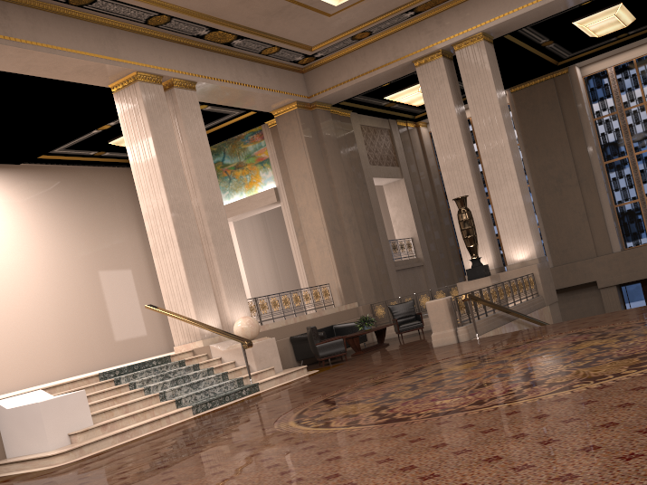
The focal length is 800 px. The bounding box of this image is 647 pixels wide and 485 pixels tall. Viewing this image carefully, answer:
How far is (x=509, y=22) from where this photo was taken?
1842cm

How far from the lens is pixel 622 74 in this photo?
79.4 feet

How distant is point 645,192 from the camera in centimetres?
2399

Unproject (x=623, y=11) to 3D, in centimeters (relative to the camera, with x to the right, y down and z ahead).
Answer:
(725, -556, 2013)

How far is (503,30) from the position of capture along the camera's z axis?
18.9m

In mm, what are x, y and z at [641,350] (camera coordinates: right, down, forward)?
(3057, 1046, 7709)

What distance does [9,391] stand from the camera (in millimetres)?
17636

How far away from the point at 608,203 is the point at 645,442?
20.9m

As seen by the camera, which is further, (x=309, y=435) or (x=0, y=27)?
(x=0, y=27)

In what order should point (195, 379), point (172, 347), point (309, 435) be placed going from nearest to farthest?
point (309, 435) → point (195, 379) → point (172, 347)

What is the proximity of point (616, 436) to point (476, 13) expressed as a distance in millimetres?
15465

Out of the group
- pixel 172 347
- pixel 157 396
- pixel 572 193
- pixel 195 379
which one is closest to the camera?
pixel 157 396

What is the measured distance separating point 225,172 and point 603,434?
18.7 m

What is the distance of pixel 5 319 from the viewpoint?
18072 millimetres

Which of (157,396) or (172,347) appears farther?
(172,347)

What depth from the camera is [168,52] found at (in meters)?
16.3

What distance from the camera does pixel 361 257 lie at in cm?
2100

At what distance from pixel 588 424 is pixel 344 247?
15.8 m

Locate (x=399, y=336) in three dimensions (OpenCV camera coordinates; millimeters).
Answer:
(1903, 2352, 19912)

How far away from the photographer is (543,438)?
4904mm

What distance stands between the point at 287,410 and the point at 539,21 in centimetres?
1285

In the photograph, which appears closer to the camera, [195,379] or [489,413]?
[489,413]

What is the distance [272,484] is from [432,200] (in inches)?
851
